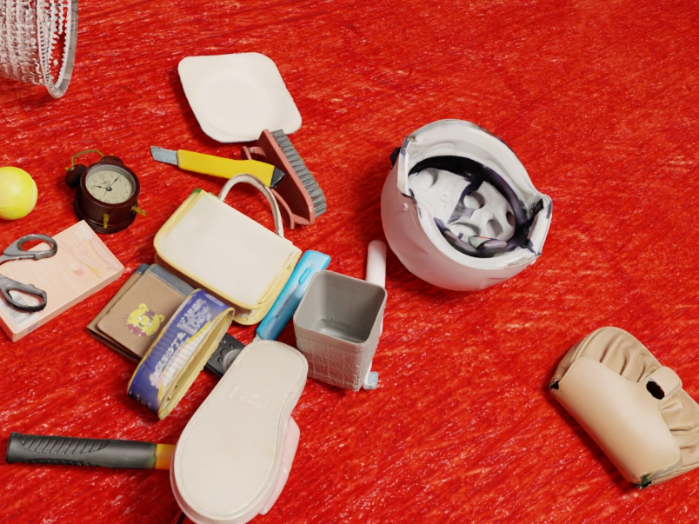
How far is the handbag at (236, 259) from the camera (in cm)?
100.8
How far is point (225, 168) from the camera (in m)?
1.075
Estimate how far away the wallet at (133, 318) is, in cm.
94.6
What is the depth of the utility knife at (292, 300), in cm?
100.5
